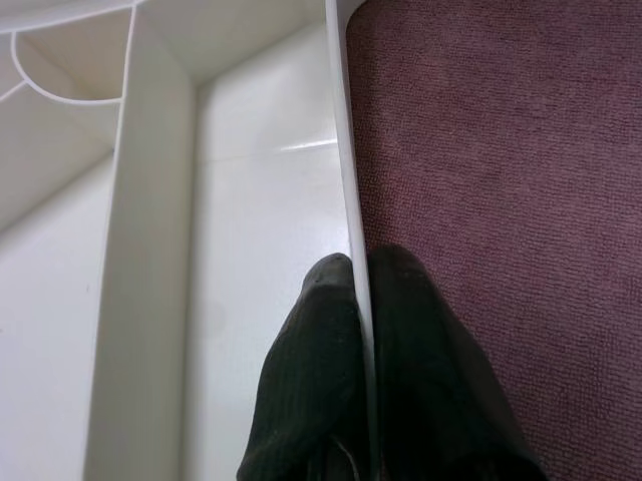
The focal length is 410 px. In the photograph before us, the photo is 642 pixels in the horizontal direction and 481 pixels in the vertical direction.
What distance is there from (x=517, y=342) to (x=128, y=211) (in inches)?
4.45

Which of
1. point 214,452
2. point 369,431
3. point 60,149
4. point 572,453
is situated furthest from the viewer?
point 60,149

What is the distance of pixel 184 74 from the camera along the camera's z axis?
0.158 m

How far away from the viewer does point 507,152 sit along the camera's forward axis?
0.126 meters

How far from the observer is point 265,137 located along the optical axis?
0.494 feet

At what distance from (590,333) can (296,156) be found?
10.4cm

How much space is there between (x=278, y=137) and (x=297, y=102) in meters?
0.016

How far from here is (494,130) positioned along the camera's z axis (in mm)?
130

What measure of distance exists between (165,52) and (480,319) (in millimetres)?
141

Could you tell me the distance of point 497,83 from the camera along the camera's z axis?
0.134 metres

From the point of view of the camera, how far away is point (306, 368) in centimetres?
5.8

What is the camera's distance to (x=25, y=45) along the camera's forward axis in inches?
5.76

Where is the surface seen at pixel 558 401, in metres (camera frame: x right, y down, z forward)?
(0.059, 0.041, 0.102)

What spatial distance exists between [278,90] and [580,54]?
0.104 metres

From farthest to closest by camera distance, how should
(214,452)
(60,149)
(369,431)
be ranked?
(60,149)
(214,452)
(369,431)

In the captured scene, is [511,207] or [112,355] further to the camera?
[511,207]

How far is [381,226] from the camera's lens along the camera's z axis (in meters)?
0.127

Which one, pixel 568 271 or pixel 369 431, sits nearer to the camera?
pixel 369 431

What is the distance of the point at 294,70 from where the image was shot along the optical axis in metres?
0.157

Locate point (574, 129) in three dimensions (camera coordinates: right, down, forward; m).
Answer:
(0.076, -0.034, 0.124)

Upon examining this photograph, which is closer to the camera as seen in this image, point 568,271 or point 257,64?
point 568,271

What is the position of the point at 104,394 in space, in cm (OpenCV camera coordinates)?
(-5.1, 3.6, 9.4)

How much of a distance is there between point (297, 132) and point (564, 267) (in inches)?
3.81
